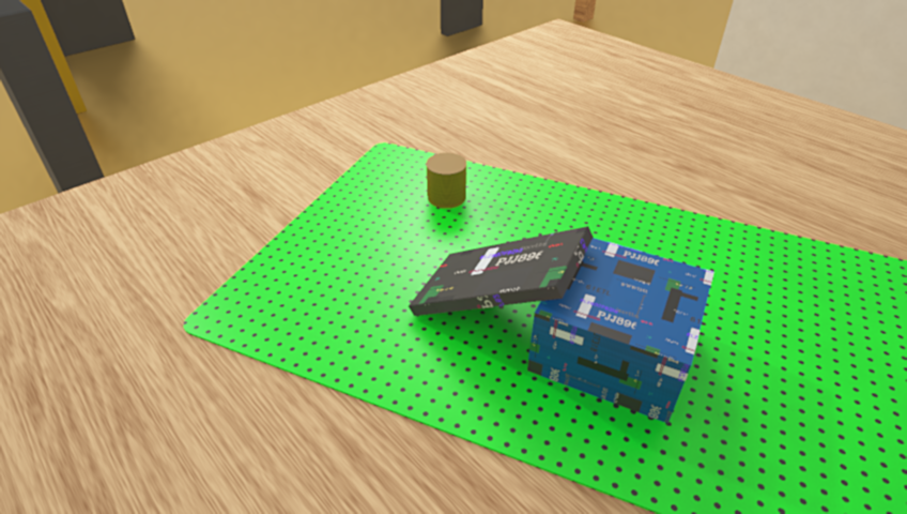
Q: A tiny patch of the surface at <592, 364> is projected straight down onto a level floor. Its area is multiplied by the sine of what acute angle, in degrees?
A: 0 degrees.
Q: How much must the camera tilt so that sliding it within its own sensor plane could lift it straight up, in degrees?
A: 40 degrees.
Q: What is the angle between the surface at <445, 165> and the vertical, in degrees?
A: 90 degrees.
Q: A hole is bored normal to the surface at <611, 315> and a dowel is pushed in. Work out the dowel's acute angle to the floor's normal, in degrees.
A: 0 degrees.
